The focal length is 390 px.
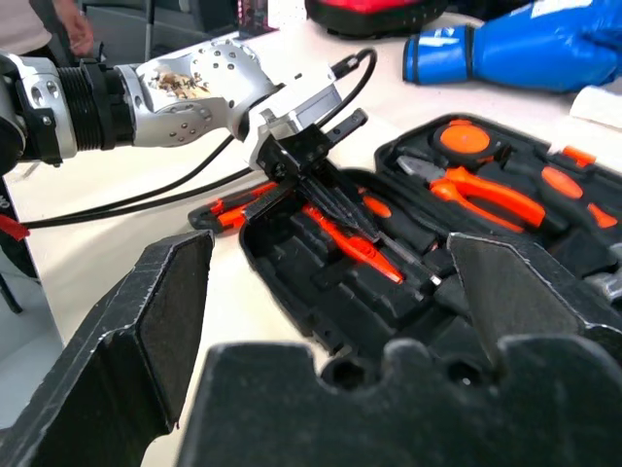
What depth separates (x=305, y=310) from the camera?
25.7cm

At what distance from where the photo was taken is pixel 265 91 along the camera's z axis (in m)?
0.281

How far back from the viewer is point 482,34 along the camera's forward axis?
47.8cm

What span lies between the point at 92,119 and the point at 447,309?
0.870ft

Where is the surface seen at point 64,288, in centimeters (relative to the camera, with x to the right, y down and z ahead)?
(-19.3, 4.5, 30.3)

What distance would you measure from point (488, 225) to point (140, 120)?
256mm

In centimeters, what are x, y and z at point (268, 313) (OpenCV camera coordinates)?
(-2.8, 6.1, 28.7)

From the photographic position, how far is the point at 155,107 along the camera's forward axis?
0.858 ft

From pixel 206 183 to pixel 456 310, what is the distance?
0.258m

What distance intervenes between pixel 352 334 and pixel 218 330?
0.098 metres

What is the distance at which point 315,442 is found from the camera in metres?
0.041

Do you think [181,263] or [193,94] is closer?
[181,263]

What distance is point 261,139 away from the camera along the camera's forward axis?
0.269 metres

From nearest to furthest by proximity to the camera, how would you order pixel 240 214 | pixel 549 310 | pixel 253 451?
pixel 253 451
pixel 549 310
pixel 240 214

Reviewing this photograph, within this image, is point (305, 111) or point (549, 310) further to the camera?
point (305, 111)

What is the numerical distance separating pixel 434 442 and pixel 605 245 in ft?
0.955

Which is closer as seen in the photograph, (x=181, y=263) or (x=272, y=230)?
(x=181, y=263)

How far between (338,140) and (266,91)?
6.4 cm

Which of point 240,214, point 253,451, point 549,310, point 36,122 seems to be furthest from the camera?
point 240,214

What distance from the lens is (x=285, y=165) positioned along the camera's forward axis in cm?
28.4

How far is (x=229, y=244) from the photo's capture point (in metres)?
0.334

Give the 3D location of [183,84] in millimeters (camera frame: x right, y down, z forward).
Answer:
(-86, -104, 268)

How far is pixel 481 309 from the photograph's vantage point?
0.287 feet
